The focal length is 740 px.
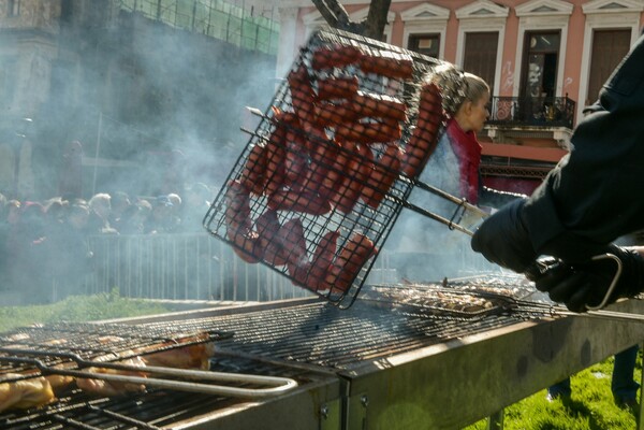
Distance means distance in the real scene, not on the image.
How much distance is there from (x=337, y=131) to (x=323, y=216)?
1.20 feet

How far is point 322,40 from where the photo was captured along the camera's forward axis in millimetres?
3084

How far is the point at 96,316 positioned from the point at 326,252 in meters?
3.08

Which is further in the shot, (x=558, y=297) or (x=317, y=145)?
(x=317, y=145)

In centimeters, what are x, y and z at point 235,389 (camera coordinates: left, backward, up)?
(19, -161, -38)

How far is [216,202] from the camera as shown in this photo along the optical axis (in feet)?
10.5

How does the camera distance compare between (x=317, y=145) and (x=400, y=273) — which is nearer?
(x=317, y=145)

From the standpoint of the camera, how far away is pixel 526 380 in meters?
2.90

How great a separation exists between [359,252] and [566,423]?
3255mm

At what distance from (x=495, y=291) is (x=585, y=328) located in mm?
580

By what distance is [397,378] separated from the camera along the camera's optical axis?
2186 millimetres

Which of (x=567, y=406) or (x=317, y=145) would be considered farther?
(x=567, y=406)

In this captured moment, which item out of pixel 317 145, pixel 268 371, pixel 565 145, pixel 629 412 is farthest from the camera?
pixel 565 145

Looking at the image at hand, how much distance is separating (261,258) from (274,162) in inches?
15.7

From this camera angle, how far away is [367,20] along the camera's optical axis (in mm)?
7496

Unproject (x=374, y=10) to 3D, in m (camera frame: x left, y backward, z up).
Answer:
(-0.52, -7.43, 2.04)

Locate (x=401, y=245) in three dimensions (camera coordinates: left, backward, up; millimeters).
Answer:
(-593, -5516, -227)

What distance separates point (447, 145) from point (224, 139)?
1306 centimetres

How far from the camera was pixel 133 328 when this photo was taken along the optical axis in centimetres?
252

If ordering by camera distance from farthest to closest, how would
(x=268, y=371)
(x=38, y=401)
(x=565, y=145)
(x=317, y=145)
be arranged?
(x=565, y=145) → (x=317, y=145) → (x=268, y=371) → (x=38, y=401)

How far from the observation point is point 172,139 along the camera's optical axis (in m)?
22.1

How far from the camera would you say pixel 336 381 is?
6.52 ft

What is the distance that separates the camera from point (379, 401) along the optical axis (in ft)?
6.93
